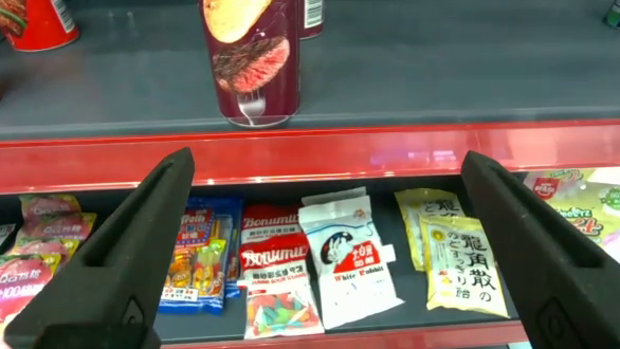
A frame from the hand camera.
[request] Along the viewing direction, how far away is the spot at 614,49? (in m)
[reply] 0.375m
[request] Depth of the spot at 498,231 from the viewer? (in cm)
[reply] 11.1cm
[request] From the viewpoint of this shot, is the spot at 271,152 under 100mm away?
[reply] nope
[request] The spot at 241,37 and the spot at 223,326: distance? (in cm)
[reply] 49.7cm
